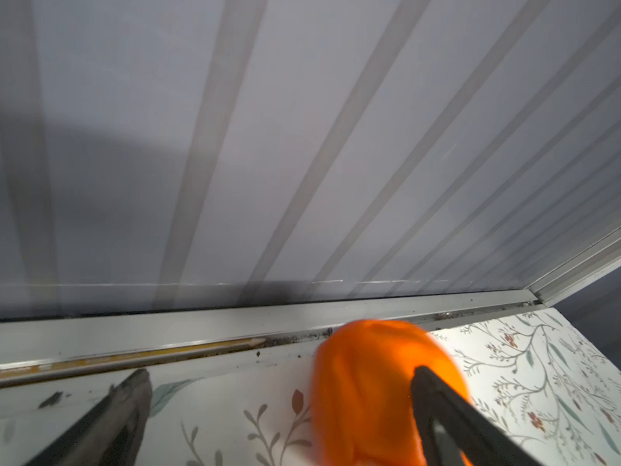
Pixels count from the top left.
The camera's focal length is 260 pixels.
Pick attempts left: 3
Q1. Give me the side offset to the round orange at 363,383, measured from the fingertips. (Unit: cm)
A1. right 3.5

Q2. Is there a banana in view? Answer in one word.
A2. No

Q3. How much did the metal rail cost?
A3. Can't tell from the photo.

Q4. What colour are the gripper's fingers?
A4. The gripper's fingers are black.

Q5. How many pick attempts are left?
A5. There are 3 pick attempts left.

